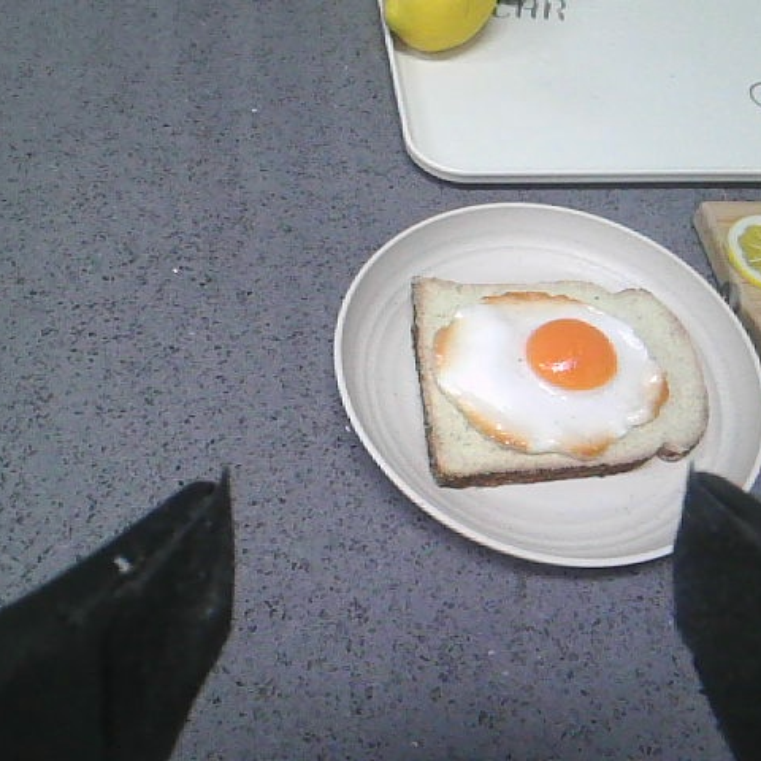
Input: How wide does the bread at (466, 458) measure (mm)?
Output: 133
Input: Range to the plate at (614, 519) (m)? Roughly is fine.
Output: 0.33
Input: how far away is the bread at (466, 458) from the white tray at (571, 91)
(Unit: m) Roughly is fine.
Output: 0.30
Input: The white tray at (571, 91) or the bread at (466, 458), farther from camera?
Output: white tray
